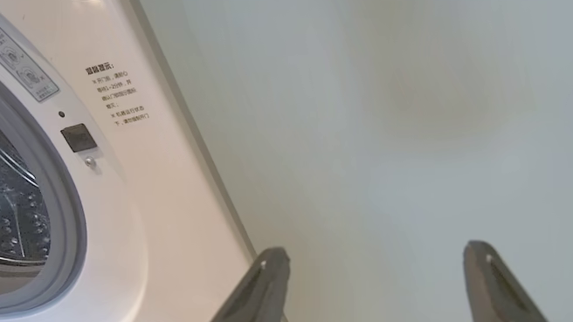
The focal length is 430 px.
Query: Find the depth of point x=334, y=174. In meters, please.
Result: 0.364 metres
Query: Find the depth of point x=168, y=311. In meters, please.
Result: 0.470 metres
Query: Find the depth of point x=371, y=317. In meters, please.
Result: 0.433 metres
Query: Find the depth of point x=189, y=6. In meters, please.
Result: 0.324 metres
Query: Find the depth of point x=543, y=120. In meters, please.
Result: 0.313 metres
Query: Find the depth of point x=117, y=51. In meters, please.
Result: 0.348 metres
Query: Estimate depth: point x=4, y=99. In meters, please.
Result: 0.407 metres
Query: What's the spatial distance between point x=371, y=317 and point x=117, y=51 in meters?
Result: 0.334 metres
